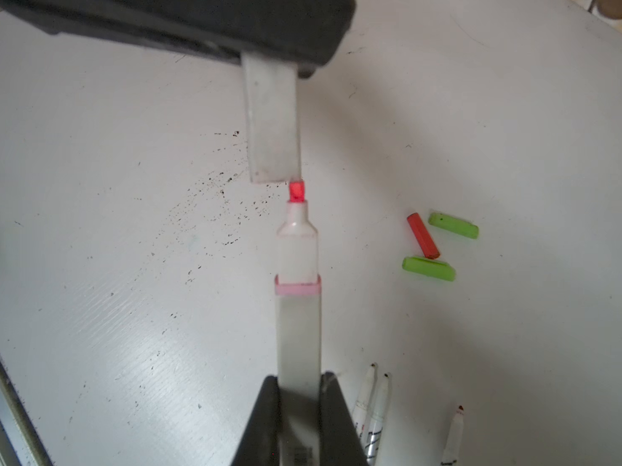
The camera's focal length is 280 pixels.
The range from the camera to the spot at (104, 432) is 20.0cm.
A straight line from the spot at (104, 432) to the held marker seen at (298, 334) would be 22.2cm long.
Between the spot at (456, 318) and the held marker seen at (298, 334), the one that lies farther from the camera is the spot at (456, 318).
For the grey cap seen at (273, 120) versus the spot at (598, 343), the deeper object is the spot at (598, 343).
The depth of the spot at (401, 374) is 23.3cm.
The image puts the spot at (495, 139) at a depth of 31.5cm.
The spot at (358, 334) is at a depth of 23.9cm.
